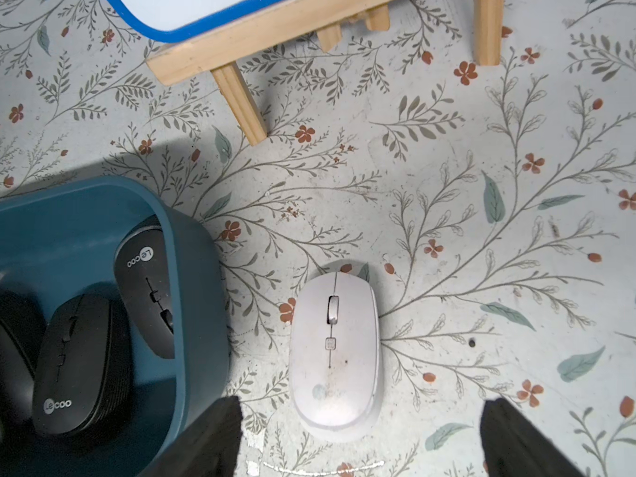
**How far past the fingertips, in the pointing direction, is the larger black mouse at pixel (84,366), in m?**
0.089

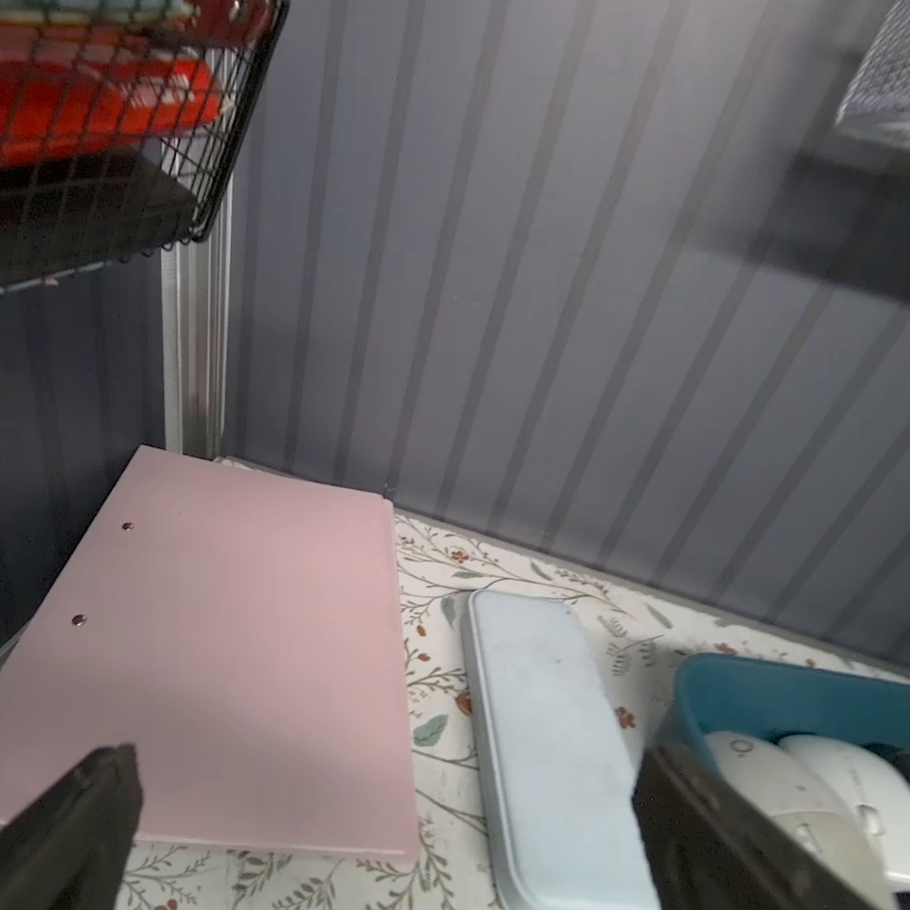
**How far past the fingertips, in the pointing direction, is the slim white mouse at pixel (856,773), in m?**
0.149

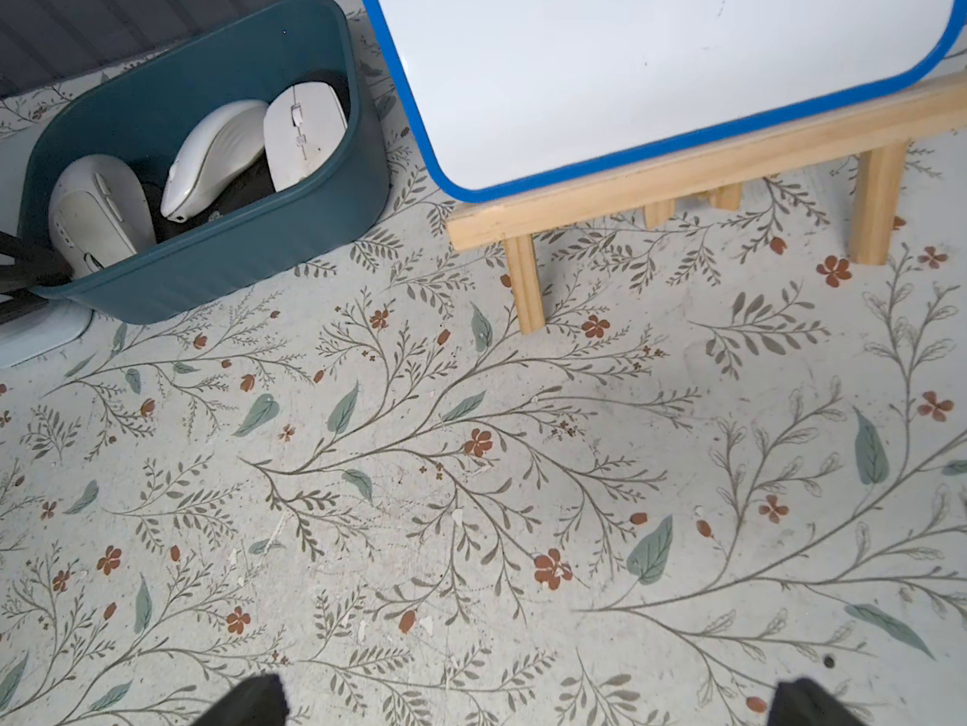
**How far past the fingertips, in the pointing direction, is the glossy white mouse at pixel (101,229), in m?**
0.280

